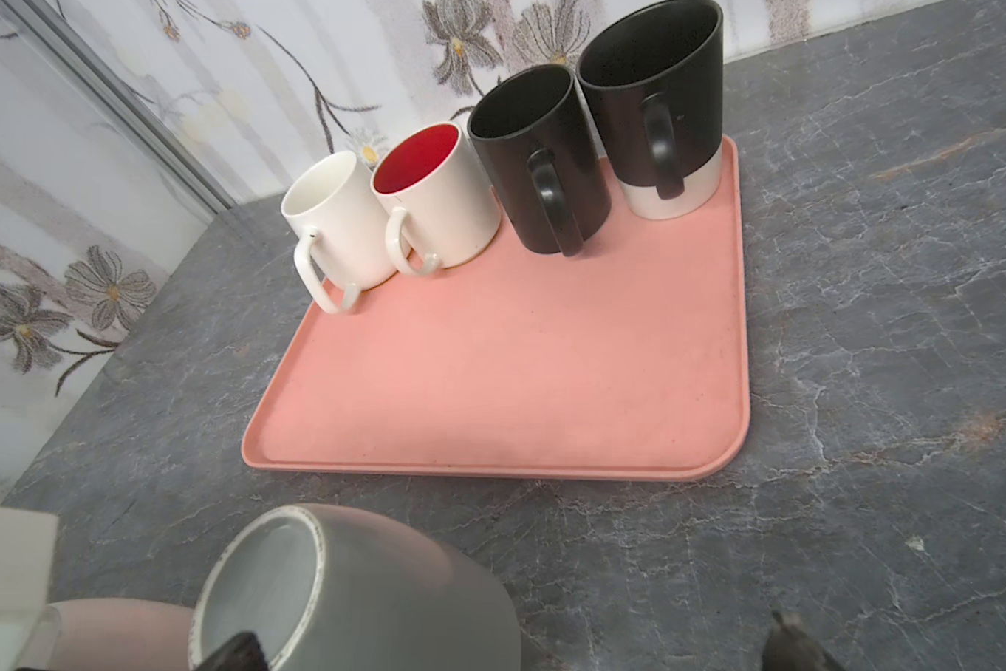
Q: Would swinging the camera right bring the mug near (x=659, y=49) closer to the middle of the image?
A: yes
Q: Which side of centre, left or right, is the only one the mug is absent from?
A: left
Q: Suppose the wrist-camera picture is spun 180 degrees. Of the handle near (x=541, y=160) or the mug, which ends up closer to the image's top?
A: the handle
